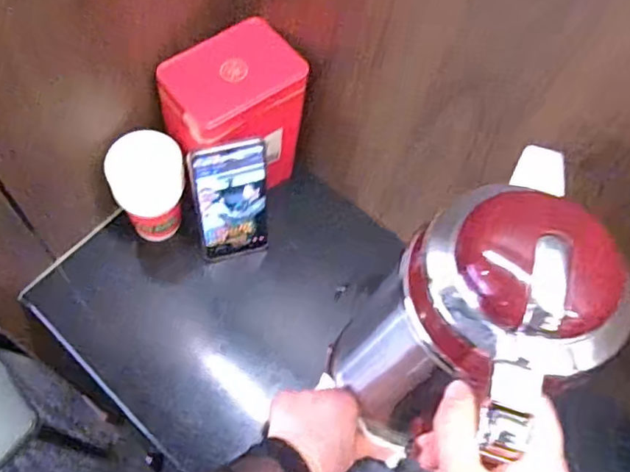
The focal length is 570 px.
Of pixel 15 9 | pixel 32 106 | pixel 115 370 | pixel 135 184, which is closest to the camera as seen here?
pixel 15 9

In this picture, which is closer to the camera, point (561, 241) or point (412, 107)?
point (561, 241)

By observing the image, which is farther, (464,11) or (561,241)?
(464,11)

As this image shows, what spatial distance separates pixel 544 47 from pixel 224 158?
0.288 metres

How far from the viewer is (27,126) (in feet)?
1.533

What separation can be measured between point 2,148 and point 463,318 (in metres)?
0.385

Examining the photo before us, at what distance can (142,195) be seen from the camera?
59.4cm

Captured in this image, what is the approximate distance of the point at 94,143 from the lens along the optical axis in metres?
0.564

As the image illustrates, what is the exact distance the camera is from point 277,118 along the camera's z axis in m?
0.588

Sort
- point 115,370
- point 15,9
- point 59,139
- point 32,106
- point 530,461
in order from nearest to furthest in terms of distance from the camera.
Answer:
point 530,461, point 15,9, point 32,106, point 59,139, point 115,370

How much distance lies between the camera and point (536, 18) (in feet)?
1.308

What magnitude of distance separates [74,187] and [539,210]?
44.7cm

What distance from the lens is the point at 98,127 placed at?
555 mm

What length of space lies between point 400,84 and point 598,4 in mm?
178

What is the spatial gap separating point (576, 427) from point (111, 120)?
567 mm

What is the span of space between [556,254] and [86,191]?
1.538 ft

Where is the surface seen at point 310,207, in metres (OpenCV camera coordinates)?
(-0.008, -0.041, 0.810)

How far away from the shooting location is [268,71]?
0.553 meters

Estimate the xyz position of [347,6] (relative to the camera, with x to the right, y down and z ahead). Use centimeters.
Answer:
(2.8, -20.4, 50.4)

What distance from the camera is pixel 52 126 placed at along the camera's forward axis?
49.8 centimetres

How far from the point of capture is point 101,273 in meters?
0.721

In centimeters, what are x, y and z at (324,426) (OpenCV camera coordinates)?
(0.6, 16.2, 50.9)

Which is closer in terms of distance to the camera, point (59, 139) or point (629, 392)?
point (59, 139)
